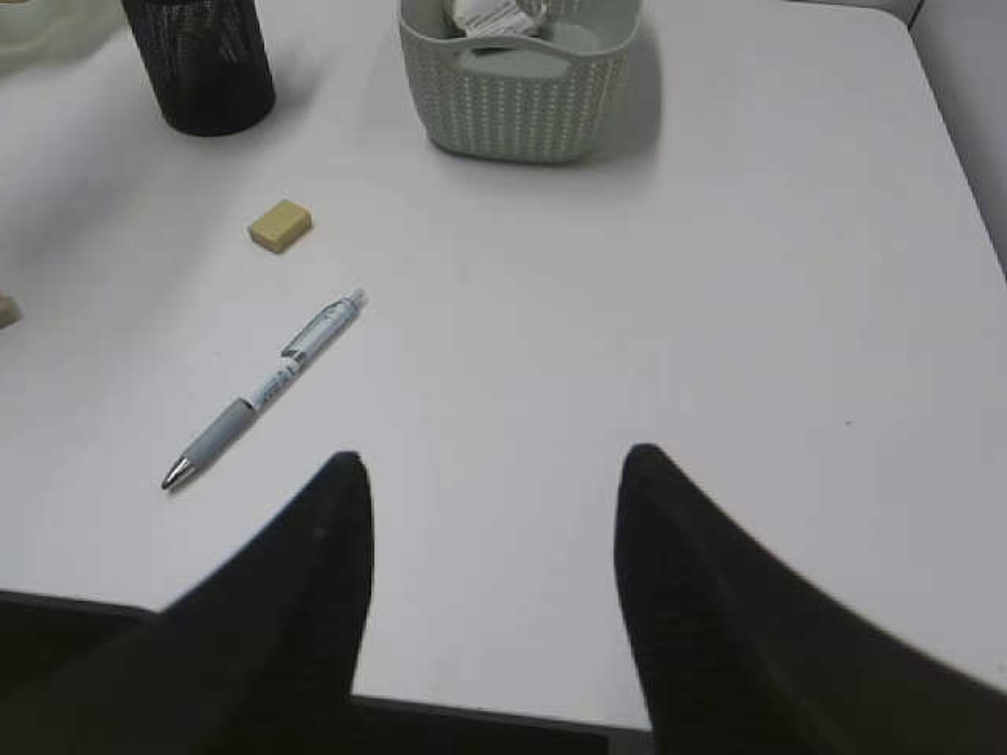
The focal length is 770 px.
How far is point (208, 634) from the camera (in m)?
0.073
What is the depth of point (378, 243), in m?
0.467
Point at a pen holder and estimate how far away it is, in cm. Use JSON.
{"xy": [200, 46], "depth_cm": 47.8}
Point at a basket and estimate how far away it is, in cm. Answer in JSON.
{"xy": [497, 98], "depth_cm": 46.6}
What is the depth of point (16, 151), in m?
0.506
